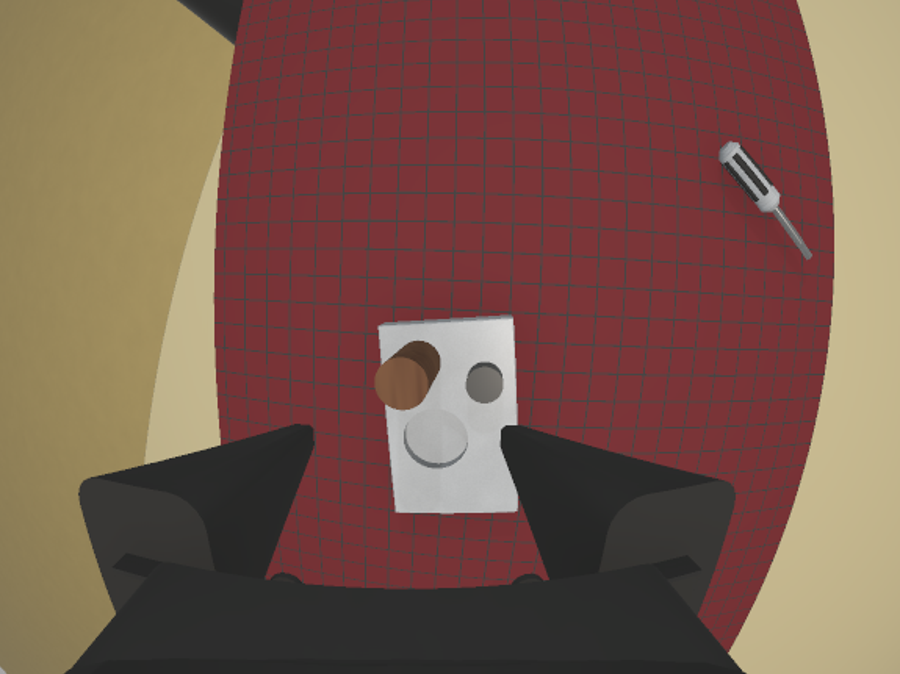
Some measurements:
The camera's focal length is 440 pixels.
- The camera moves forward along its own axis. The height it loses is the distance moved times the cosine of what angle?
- 10 deg
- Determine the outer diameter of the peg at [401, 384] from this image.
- 2.0 centimeters
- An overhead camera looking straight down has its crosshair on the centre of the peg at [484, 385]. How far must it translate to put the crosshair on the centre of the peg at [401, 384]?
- 3.1 centimeters
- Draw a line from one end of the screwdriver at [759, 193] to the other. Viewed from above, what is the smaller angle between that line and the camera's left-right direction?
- 44 deg
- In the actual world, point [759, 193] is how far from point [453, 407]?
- 18.5 centimeters
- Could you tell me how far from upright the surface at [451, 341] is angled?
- 90 deg
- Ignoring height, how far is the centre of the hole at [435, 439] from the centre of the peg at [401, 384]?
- 3.8 centimeters
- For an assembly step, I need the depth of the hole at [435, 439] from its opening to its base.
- 0.6 centimeters
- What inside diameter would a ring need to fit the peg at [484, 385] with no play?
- 1.6 centimeters
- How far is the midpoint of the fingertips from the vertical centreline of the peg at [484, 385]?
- 2.5 centimeters
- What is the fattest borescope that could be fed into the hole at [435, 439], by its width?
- 3.1 centimeters
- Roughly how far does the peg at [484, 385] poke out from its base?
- 1.1 centimeters
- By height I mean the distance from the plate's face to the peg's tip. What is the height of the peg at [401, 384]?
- 4.1 centimeters
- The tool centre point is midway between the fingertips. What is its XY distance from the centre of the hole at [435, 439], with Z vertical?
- 2.4 centimeters
